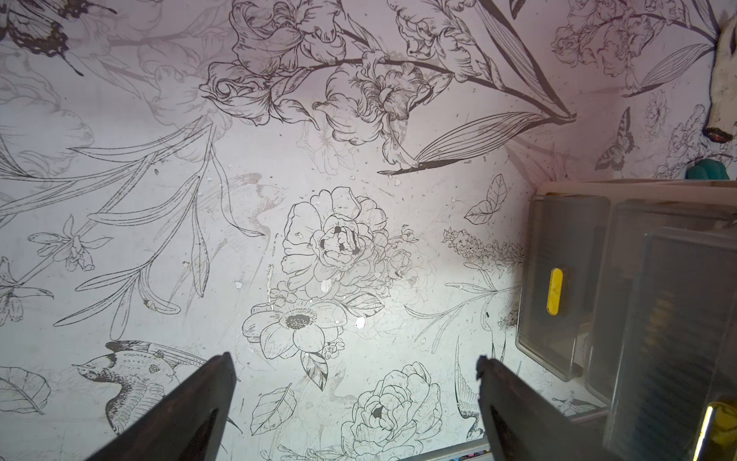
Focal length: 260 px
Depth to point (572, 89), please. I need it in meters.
0.314 meters.
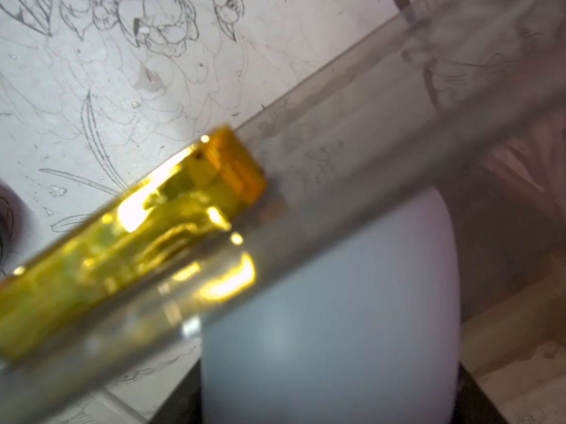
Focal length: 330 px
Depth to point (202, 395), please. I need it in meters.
0.078 meters.
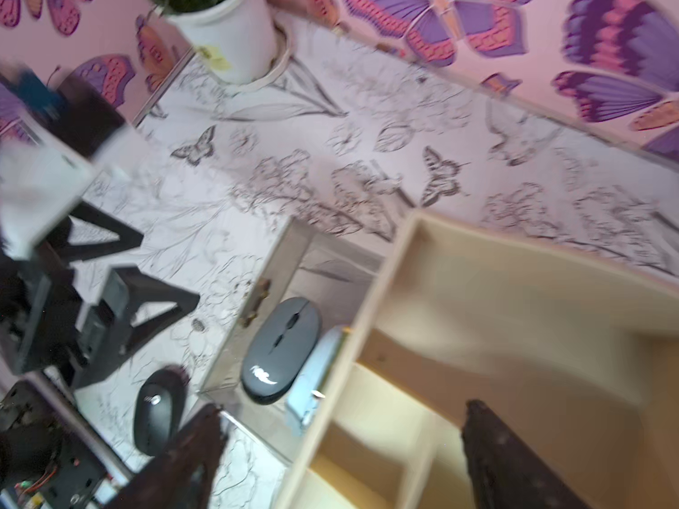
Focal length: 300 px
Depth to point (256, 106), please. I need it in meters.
0.531 meters.
